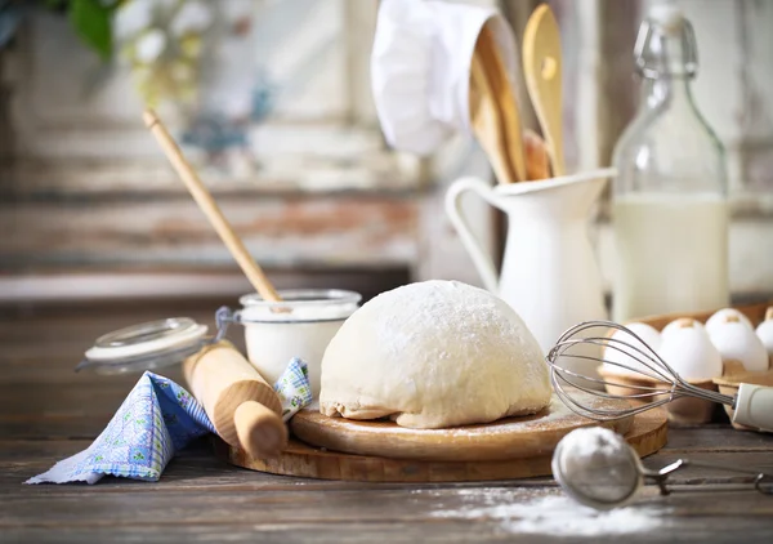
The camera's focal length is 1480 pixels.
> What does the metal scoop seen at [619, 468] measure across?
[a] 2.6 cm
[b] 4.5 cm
[b]
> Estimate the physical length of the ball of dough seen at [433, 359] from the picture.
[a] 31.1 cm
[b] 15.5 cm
[b]
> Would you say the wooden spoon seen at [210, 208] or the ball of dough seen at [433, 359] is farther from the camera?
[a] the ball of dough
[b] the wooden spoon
[b]
